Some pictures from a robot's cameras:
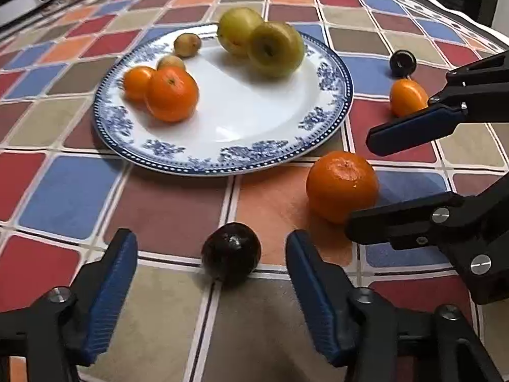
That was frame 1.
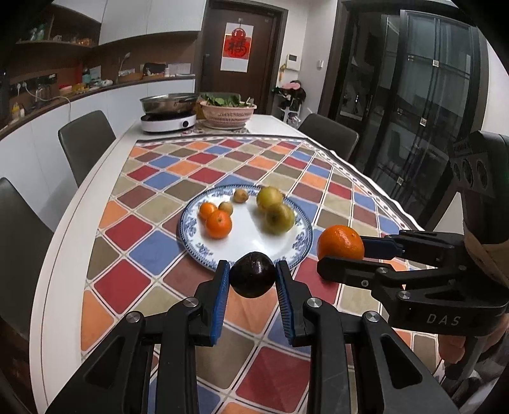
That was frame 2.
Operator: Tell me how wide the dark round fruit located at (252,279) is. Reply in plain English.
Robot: From the image, the width of the dark round fruit located at (252,279) is estimated at 2.9 cm.
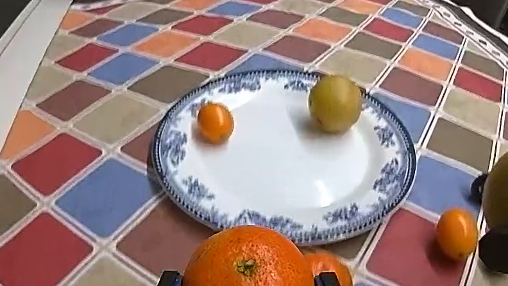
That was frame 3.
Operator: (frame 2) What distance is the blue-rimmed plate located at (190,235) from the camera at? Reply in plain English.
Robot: Along the camera's viewing axis, the blue-rimmed plate located at (190,235) is 28.1 cm out.
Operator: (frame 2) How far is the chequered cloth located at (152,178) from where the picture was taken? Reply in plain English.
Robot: Seen from the camera, the chequered cloth located at (152,178) lies at a depth of 41.3 cm.
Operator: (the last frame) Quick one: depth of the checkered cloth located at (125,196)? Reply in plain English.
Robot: The image puts the checkered cloth located at (125,196) at a depth of 29.5 cm.
